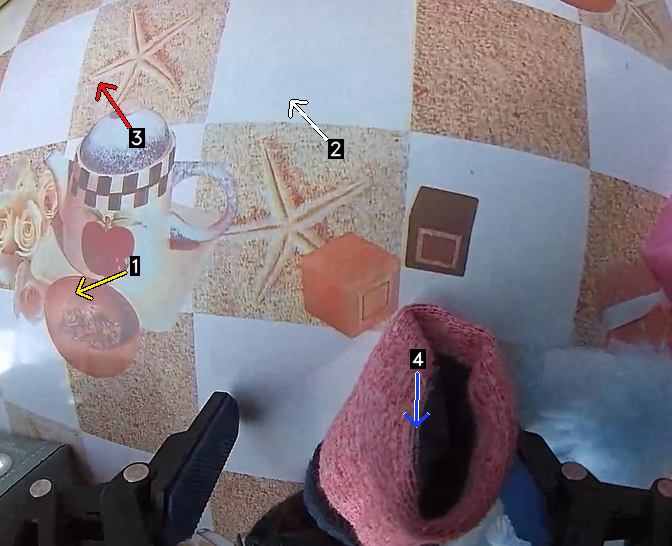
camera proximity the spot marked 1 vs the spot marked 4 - The spot marked 4
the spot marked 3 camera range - 10.8 centimeters
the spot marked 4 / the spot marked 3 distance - 15.7 centimeters
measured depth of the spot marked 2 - 10.6 centimeters
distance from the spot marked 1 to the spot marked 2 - 10.6 centimeters
